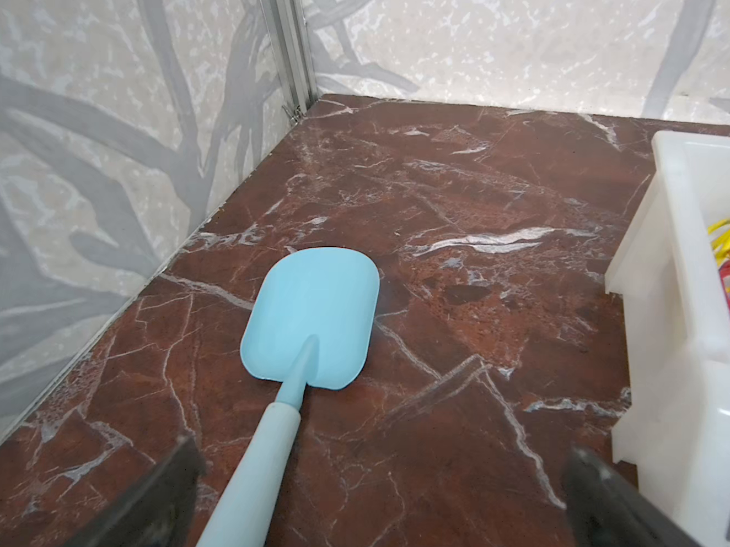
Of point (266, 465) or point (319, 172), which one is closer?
point (266, 465)

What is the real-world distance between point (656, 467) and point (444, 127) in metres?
0.301

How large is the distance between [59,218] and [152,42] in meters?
0.148

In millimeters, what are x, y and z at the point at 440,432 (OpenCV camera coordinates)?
(36, 70, 178)

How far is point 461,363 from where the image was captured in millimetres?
199

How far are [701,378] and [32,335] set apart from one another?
0.361 m

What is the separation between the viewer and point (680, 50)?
0.319 meters

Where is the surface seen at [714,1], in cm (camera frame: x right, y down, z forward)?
(29.4, -21.4, 29.0)

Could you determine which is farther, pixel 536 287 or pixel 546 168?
pixel 546 168

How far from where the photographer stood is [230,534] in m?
0.141

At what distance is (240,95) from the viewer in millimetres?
396

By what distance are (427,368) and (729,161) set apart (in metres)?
0.172

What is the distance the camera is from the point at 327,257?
234 mm

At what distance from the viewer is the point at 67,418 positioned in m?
0.206

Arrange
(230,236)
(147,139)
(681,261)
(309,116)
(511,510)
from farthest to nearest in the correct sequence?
(309,116) > (147,139) > (230,236) > (511,510) > (681,261)

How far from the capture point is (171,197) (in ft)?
1.128

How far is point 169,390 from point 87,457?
0.140 feet

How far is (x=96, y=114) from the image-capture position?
0.891ft

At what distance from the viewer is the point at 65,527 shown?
0.567ft

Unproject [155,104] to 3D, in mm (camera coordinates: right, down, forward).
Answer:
(-174, -132, 311)

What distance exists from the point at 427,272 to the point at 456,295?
25 millimetres

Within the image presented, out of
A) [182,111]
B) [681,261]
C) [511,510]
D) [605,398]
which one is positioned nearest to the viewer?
[681,261]
